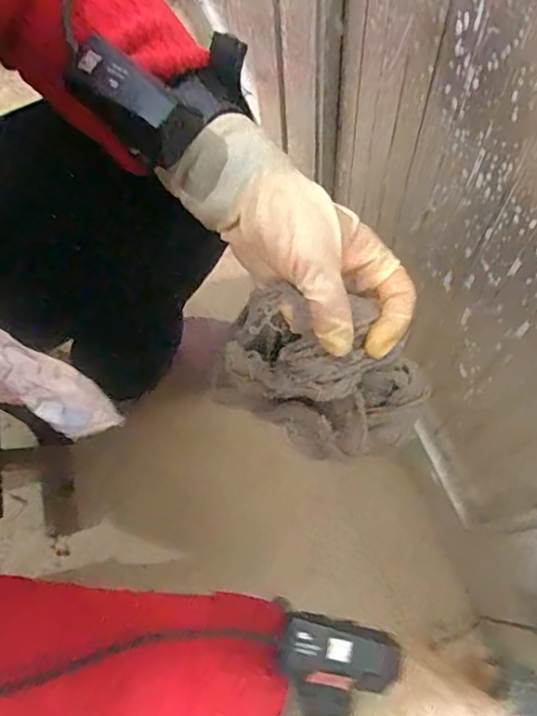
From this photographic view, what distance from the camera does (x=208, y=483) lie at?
2.293ft

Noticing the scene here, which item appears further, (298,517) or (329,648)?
(298,517)

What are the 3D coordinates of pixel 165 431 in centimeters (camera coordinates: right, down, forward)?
(-12.6, 9.3, 70.9)

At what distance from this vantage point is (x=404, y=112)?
36.9 centimetres

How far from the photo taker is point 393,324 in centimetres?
30.0

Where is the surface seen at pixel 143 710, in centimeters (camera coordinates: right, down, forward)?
(-6.5, 18.6, 29.6)

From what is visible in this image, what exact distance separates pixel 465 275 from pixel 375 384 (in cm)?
11.5

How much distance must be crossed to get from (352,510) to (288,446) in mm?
113

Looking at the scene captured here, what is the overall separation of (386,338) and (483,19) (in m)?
0.161

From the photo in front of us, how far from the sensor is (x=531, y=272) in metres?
0.289

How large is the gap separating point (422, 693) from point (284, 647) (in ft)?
0.392

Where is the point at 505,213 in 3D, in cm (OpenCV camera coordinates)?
(13.1, -8.0, 29.3)

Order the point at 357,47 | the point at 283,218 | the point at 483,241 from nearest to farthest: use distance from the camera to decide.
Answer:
the point at 283,218 < the point at 483,241 < the point at 357,47

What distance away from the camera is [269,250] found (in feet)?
0.973

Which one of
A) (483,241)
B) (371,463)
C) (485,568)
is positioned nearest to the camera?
(483,241)

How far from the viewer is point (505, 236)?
301 mm

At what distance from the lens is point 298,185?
301 millimetres

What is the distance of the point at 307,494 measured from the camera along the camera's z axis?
27.21 inches

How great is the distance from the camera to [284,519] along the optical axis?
2.243 feet

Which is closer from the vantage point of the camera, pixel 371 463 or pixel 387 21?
pixel 387 21

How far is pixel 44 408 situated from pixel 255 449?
460 millimetres

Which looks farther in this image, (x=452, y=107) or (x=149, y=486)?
(x=149, y=486)

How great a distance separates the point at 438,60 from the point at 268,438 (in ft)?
1.638
